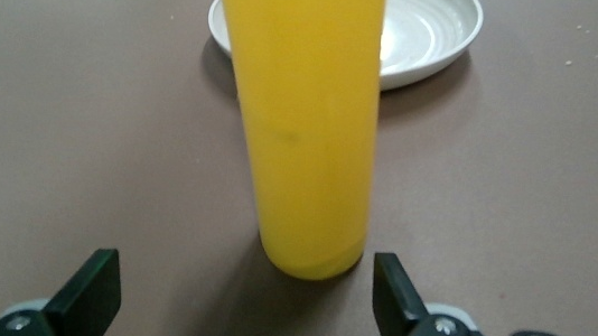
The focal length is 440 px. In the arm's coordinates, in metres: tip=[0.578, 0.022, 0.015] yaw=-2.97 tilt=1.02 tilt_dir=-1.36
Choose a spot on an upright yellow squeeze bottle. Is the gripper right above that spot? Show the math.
Upright yellow squeeze bottle: pixel (302, 68)
Where the gripper would land: (257, 291)
Gap right in the image ~ 0.023 m
Gap up in the image ~ 0.003 m
Image right, in the arm's axes = (cos(yaw), sin(yaw)) = (cos(-2.97), sin(-2.97)) = (-0.985, -0.171)
Image up, in the arm's axes = (-sin(yaw), cos(yaw)) = (0.171, -0.985)
Move = gap right * image right + gap up * image up = 0.023 * (-0.985, -0.171) + 0.003 * (0.171, -0.985) = (-0.022, -0.007) m
New position = tip + move = (0.578, 0.022) + (-0.022, -0.007) = (0.556, 0.015) m
Distance to move = sqrt((-0.022)**2 + (-0.007)**2) = 0.023 m
Lined up (within 0.02 m)? 0.023 >= 0.02, so no
